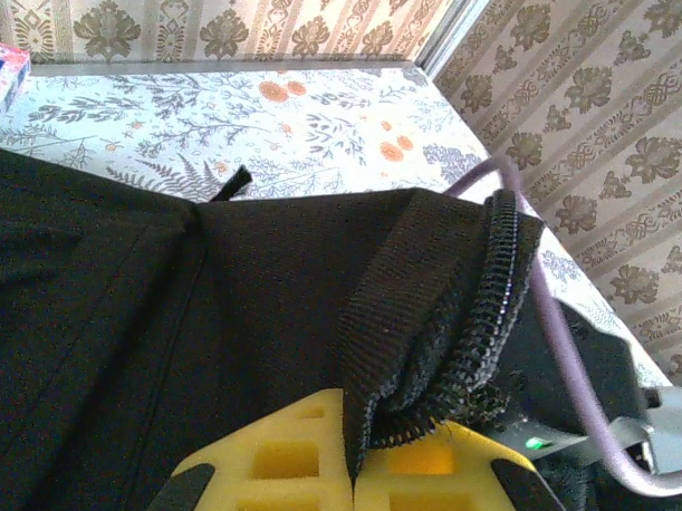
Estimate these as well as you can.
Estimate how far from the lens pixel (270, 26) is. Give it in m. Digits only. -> 0.592
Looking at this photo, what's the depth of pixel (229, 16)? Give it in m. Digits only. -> 0.545
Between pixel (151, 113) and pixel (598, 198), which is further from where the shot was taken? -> pixel (598, 198)
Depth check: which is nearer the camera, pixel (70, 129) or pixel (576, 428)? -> pixel (576, 428)
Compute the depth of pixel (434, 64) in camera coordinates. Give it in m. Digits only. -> 0.828
